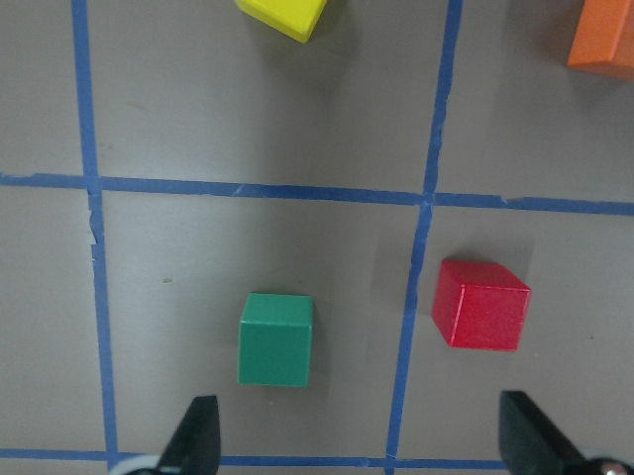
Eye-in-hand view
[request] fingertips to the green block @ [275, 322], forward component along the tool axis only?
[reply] It's 5.9 in.
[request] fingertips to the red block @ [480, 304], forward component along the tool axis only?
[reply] It's 5.9 in.
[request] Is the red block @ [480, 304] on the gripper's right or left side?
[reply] The red block @ [480, 304]? right.
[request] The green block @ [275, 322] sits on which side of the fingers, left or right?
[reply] Confirmed: left.
